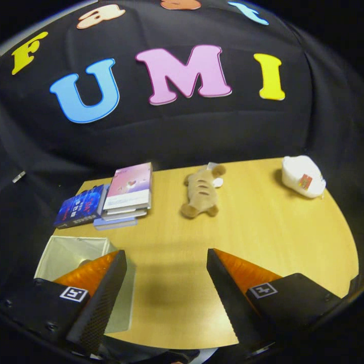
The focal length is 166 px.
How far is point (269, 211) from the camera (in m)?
0.459
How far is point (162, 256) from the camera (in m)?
0.438
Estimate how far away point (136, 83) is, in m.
0.544
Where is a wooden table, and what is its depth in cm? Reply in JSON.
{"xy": [273, 237], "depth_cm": 37.9}
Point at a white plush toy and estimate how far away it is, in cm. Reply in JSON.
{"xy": [302, 177], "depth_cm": 40.2}
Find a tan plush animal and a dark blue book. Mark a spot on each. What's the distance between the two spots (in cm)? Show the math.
Tan plush animal: pixel (201, 190), depth ≈ 53.4 cm
Dark blue book: pixel (82, 206), depth ≈ 60.9 cm
Difference in the image plane ≈ 46.4 cm
Depth difference = 60.9 - 53.4 = 7.5 cm
Distance = √(difference in the image plane² + depth difference²) = √(46.4² + 7.5²) = 47.0 cm
